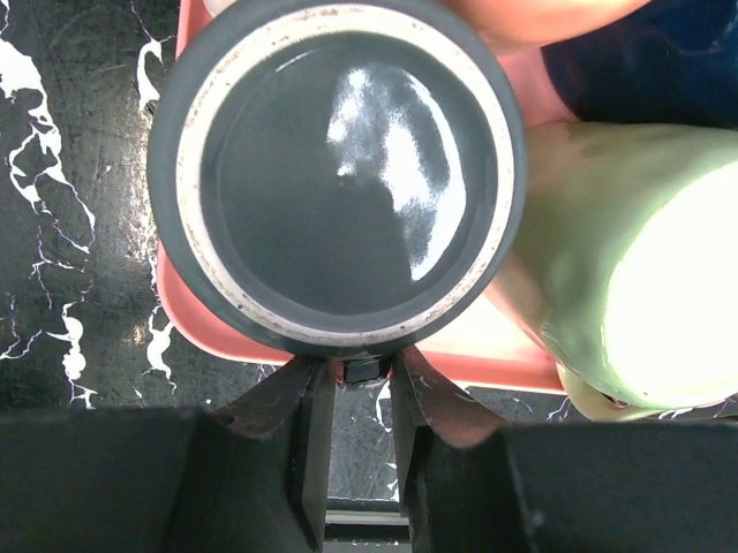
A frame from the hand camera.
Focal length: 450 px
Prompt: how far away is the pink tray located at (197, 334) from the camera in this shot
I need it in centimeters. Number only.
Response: 17.8

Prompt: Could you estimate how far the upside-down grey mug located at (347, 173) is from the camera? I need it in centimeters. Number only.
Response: 9.2

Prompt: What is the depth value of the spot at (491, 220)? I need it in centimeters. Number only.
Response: 10.0

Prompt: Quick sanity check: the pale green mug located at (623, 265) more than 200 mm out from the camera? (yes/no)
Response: No

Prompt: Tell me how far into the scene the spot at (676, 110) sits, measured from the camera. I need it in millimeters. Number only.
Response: 133

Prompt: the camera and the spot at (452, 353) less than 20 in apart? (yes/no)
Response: Yes

